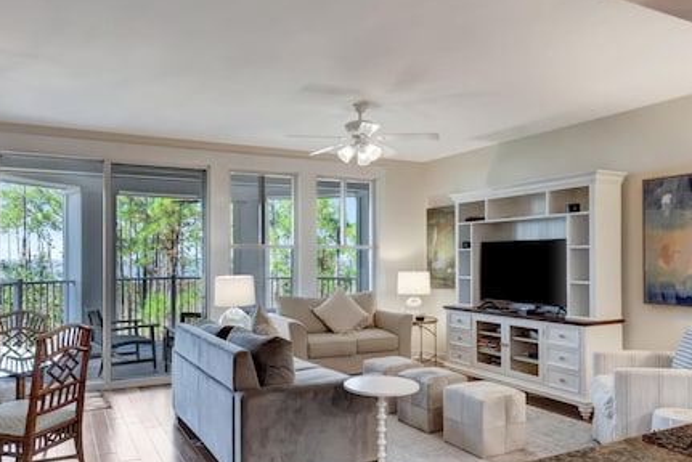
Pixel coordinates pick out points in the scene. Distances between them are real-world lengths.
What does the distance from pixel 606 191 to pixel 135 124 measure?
174 inches

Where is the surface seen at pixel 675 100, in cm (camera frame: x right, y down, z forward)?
(269, -106, 455)

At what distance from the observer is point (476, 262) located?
6126mm

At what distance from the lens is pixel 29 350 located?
4076 mm

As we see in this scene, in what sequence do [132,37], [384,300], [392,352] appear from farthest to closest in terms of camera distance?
1. [384,300]
2. [392,352]
3. [132,37]

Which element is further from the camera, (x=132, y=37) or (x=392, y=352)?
(x=392, y=352)

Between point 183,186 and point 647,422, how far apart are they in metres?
4.93

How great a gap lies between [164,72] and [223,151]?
2.31 meters

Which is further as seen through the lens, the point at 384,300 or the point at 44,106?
the point at 384,300

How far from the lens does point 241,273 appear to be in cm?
634

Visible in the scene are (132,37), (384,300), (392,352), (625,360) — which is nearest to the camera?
(132,37)

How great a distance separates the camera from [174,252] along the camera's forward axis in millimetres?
5984

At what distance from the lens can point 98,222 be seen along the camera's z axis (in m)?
5.82

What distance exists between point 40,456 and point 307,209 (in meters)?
3.96

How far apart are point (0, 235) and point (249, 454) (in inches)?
151

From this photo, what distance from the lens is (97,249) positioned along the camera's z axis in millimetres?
5734

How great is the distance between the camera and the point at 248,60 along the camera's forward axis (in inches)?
142

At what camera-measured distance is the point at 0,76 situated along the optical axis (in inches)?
152

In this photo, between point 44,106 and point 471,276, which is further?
point 471,276

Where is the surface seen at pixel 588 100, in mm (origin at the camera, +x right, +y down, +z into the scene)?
(2001, -1075, 4579)

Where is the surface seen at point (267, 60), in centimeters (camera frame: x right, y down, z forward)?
(-52, -112, 362)

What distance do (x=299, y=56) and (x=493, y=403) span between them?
260cm

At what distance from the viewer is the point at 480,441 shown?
3484 mm
